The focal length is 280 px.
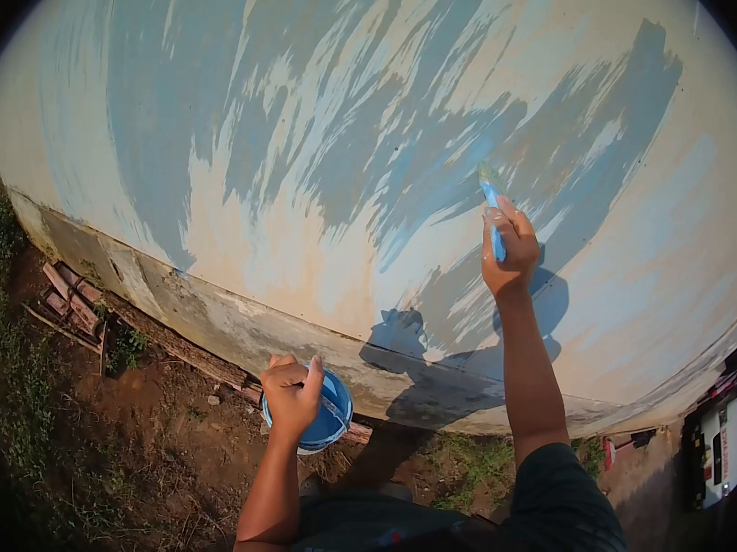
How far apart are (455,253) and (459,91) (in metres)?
0.326

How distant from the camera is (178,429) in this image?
1068 millimetres

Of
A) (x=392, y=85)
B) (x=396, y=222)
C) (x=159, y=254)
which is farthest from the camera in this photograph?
(x=159, y=254)

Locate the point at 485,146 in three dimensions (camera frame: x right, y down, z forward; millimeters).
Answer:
(191, -214, 403)

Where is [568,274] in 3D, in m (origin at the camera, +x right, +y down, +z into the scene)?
(0.458, -0.007, 0.531)

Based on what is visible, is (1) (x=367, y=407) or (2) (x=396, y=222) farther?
(1) (x=367, y=407)

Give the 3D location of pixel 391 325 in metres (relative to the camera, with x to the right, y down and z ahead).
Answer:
(0.064, 0.137, 0.779)

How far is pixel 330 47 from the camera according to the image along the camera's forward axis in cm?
33.3

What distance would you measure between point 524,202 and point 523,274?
0.603 ft

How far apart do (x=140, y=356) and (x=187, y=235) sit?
109.9 centimetres

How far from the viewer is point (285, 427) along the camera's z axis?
329 mm

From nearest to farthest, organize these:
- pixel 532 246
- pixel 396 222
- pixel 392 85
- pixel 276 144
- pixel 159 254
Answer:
pixel 532 246 < pixel 392 85 < pixel 276 144 < pixel 396 222 < pixel 159 254

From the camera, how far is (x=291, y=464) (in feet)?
1.104

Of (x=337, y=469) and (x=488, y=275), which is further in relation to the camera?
(x=337, y=469)

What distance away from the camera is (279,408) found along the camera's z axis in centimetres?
32.8

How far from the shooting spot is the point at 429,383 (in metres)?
0.976

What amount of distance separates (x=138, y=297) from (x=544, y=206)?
173.5 cm

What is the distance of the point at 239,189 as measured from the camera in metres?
0.561

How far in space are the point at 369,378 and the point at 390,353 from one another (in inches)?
8.66

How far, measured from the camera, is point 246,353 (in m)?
1.143

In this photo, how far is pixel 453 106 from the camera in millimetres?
369

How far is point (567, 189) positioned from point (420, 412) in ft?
3.801

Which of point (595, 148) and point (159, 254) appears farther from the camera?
point (159, 254)
